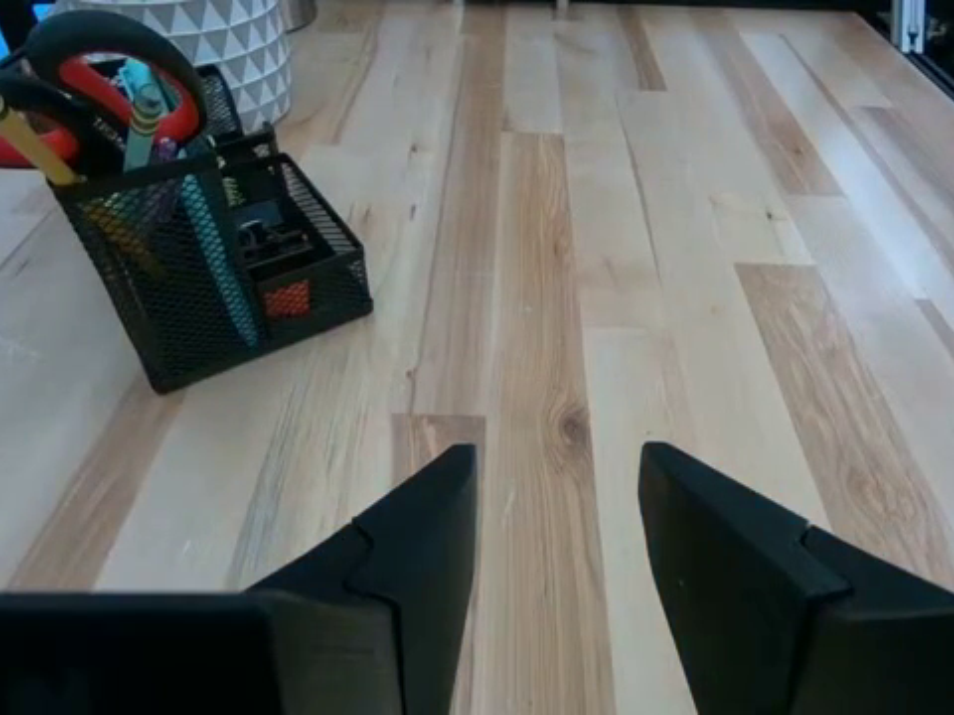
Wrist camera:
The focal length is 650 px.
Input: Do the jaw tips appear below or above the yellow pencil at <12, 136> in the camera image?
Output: Below.
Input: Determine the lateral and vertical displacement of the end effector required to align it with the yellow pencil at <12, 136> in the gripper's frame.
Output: Left: 14.5 cm, then up: 5.4 cm.
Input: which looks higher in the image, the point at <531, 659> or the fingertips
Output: The fingertips.
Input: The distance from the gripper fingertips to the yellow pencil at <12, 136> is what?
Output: Roughly 17.8 cm.
